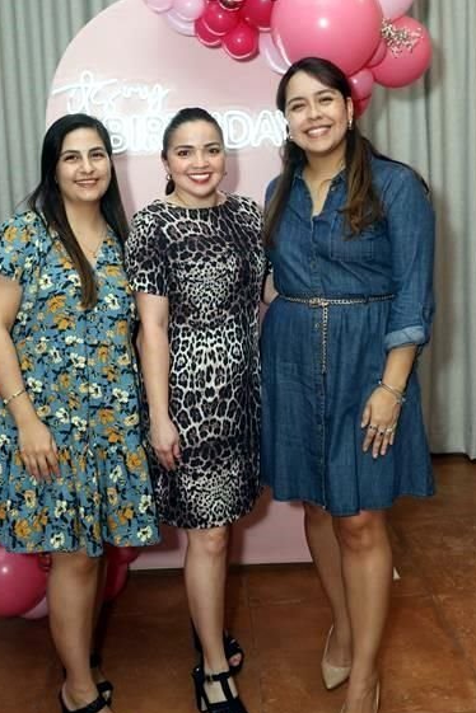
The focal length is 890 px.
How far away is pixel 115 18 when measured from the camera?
8.49 ft

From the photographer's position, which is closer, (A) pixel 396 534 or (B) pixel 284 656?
(B) pixel 284 656

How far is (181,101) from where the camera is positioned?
261 cm

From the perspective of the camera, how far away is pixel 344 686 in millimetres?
2246

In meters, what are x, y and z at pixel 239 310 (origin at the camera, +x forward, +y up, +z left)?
(2.06, 0.11, 0.00)

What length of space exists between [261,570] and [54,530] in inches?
42.2

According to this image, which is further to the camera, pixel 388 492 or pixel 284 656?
pixel 284 656

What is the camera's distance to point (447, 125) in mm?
3514

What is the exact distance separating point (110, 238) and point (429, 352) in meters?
2.01

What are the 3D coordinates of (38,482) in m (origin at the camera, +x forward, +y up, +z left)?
(1.98, -0.27, 0.44)

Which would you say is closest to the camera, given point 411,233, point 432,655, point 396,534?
point 411,233

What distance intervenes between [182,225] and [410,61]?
102 centimetres

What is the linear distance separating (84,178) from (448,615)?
5.17 feet

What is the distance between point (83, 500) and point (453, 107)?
2.32 metres

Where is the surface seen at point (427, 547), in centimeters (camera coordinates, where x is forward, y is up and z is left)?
(298, -63, -62)

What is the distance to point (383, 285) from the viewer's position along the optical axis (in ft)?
6.29

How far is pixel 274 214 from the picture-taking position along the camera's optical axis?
2.02 m

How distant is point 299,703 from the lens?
2193 millimetres

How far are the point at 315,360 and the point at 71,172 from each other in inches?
26.6

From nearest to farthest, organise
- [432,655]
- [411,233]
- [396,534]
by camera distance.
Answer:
[411,233]
[432,655]
[396,534]

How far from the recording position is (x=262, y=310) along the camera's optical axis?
8.73ft

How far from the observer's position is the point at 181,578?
2883 millimetres
